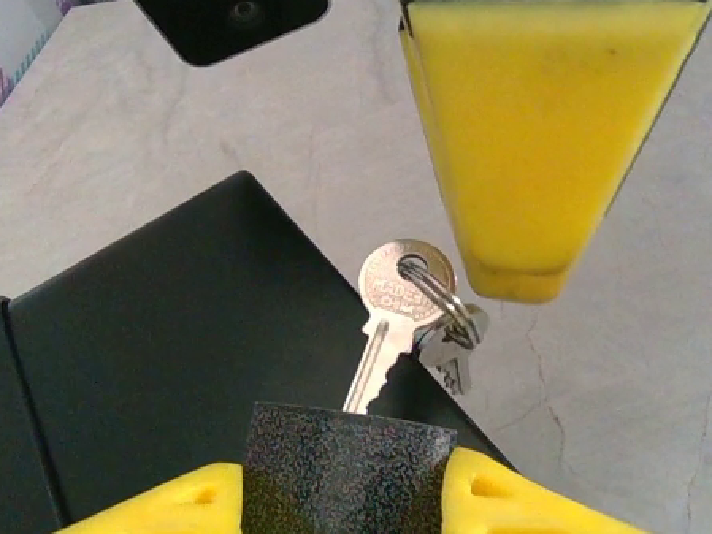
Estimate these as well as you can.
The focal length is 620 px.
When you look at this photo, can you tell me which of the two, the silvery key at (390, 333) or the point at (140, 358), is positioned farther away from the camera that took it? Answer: the point at (140, 358)
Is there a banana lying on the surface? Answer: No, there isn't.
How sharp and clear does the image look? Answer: It is a bit soft and grainy, but the main objects are clear enough to make out.
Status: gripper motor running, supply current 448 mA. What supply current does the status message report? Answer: The reported supply current is 448 mA.
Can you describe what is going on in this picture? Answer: A couple of keys on a metal ring rest at the edge of a black notebook-like item with an elastic band, on a pale, marbled surface. A yellow tapered object with a dark edge is at the upper right, and part of a black device shows at the top. Yellow gripper parts and a dark speckled block are at the bottom edge.
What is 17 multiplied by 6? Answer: It's 102.
